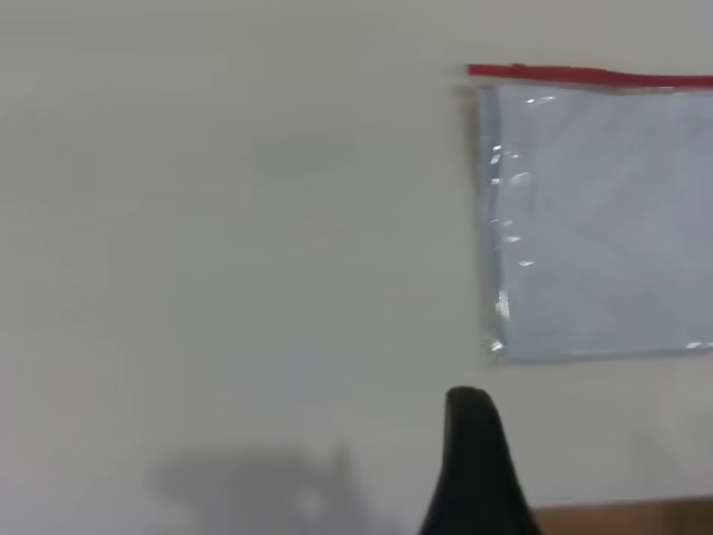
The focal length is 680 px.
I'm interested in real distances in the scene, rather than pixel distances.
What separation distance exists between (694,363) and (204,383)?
14.44 inches

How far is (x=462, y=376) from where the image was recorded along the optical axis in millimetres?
506

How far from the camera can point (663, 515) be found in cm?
50.1

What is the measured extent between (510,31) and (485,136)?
9.9 cm

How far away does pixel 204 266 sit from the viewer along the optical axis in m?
0.50

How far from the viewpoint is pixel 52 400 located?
0.47m

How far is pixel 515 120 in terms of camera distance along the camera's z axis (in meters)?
0.54

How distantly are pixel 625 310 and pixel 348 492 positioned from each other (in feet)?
0.82

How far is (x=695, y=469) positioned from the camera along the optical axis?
511mm

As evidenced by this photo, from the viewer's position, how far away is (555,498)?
49.6 centimetres

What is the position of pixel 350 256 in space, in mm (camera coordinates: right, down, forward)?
(-11, -14, 516)

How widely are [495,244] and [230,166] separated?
212 mm

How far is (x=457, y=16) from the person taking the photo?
0.57m

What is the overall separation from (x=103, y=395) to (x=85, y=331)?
0.05 m

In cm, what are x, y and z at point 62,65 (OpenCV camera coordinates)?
(-23.0, -16.1, 52.6)

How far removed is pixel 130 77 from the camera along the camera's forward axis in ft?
1.74

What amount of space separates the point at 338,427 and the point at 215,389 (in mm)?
91

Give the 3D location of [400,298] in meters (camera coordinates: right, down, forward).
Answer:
(0.027, 0.017, 0.513)
